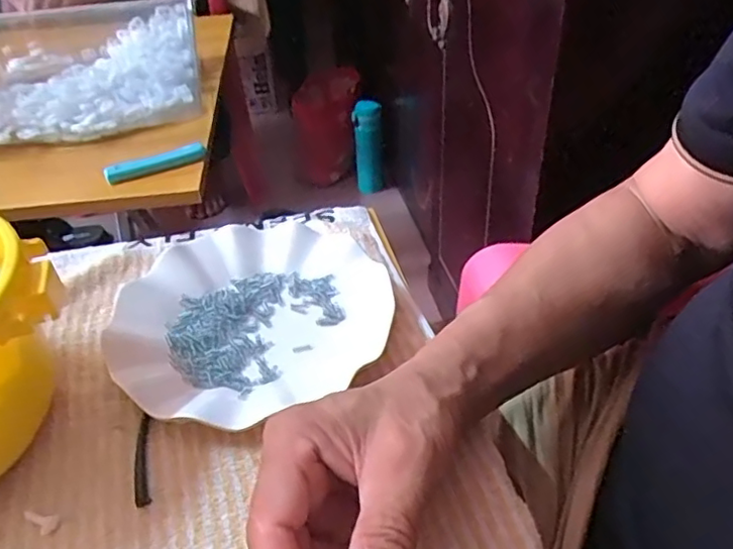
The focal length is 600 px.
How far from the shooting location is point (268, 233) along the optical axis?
47.9cm

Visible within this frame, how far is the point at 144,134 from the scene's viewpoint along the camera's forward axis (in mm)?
660

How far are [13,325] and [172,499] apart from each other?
0.118m

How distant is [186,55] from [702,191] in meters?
0.646

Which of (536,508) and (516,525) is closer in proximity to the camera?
(516,525)

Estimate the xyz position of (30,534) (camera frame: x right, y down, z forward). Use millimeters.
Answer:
(-168, 130, 300)

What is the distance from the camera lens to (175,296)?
0.419 m

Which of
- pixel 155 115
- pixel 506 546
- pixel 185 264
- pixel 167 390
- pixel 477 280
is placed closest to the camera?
pixel 506 546

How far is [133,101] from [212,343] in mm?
399

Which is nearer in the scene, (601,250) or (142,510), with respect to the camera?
(142,510)

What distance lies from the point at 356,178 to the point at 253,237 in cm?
110.5

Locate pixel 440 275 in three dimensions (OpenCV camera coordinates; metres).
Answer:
(0.132, 0.001, 1.069)

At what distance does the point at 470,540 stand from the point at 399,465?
8.5 centimetres

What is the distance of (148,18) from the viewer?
819 mm

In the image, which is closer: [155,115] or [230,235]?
[230,235]

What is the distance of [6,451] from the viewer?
1.031ft

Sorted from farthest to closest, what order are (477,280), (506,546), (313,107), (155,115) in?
1. (313,107)
2. (155,115)
3. (477,280)
4. (506,546)

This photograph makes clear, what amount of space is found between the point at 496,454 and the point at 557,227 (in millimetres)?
163

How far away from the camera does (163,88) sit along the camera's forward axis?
2.266 ft

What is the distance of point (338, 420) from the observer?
25.0cm

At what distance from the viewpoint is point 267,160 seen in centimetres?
156.6

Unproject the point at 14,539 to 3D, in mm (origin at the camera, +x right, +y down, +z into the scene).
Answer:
(-175, 132, 298)

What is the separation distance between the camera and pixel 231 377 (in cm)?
36.8
